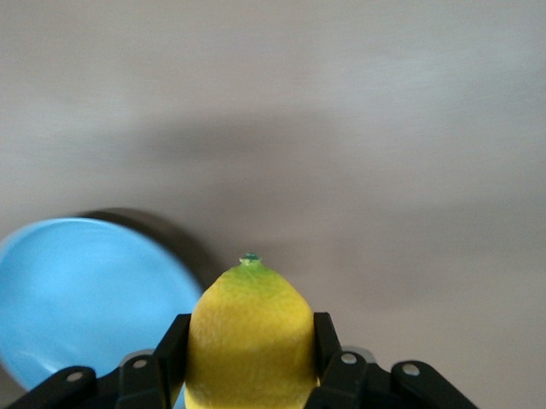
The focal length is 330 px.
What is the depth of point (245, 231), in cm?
27.3
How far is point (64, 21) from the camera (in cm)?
24.3
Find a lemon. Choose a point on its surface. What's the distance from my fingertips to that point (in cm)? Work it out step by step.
Where the fingertips would meet: pixel (253, 325), depth ≈ 16.4 cm
Lemon: pixel (251, 340), depth ≈ 11.8 cm
Ahead = object depth - fingertip depth = 11.8 - 16.4 = -4.6 cm
Right of the fingertips ≈ 0.2 cm
Down from the fingertips ≈ -1.1 cm
Total distance = sqrt(ahead^2 + right^2 + down^2) = sqrt((-4.6)^2 + 0.2^2 + (-1.1)^2) = 4.7 cm
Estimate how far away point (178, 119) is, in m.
0.254
